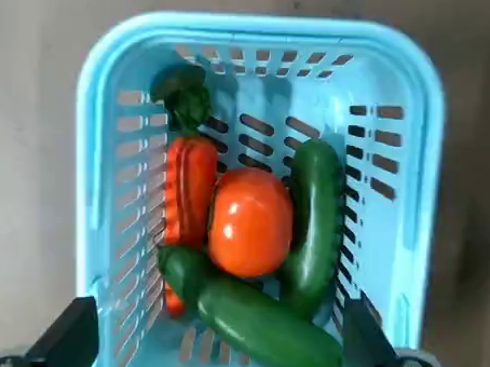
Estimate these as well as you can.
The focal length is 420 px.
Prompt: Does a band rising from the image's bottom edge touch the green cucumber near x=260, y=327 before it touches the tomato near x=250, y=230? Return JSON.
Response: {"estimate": "yes"}

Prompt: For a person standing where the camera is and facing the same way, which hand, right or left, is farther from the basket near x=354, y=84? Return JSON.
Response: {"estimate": "left"}

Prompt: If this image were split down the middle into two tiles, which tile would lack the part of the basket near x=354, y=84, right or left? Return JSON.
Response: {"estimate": "left"}

